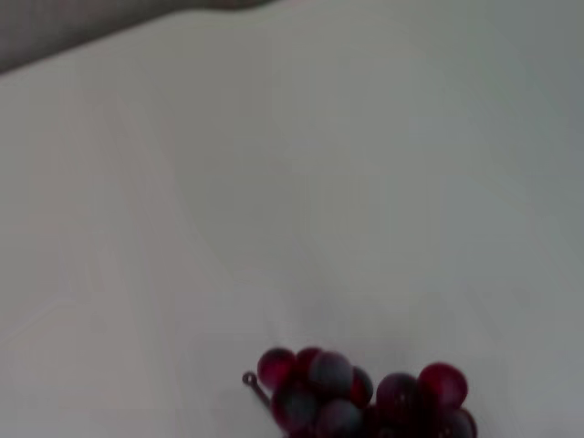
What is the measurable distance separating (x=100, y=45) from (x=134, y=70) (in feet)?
0.14

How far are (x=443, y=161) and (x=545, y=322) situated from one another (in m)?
0.11

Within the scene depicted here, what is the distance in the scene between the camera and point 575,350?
0.27 m

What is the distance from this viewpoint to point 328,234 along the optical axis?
1.028 feet

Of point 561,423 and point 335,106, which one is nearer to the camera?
point 561,423

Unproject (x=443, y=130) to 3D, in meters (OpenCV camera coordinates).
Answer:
(0.096, -0.056, 0.340)

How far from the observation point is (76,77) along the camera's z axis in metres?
0.39

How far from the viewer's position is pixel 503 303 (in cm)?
28.7

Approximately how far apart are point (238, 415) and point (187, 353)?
4.2 centimetres

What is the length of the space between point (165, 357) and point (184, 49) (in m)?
0.22

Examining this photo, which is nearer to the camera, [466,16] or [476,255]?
[476,255]

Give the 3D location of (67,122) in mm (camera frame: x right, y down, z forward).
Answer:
(-146, -66, 375)

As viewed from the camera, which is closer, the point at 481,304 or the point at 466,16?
the point at 481,304

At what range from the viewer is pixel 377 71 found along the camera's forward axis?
367mm

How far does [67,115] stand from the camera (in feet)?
1.24

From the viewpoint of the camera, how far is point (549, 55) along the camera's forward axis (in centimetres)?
35.7

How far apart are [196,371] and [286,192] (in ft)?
0.37

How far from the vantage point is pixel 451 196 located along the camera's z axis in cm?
31.9

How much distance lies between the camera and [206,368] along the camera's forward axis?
28.4cm

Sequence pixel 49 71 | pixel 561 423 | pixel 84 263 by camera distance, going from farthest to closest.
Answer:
pixel 49 71 > pixel 84 263 > pixel 561 423

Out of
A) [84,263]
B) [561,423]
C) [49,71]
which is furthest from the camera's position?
[49,71]

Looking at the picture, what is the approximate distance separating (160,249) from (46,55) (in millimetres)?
206

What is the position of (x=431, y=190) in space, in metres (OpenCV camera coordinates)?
(0.084, -0.018, 0.322)
